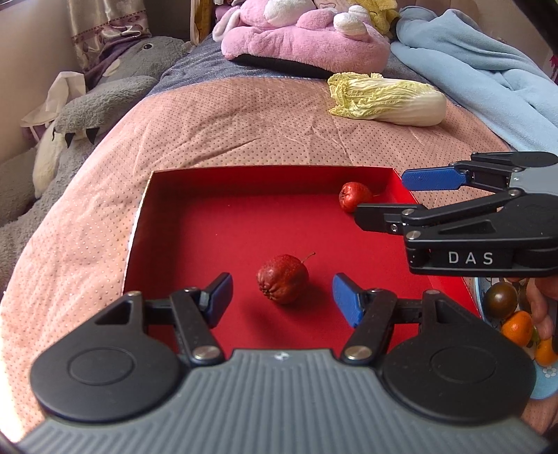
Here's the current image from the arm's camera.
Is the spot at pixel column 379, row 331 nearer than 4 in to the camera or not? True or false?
True
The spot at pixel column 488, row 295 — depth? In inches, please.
6.7 in
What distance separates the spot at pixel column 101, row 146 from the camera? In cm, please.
30.0 cm
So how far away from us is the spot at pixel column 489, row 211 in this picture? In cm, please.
9.7 cm
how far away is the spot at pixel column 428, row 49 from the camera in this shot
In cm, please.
58.9 cm
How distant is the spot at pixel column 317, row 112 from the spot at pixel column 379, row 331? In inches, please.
13.9 in
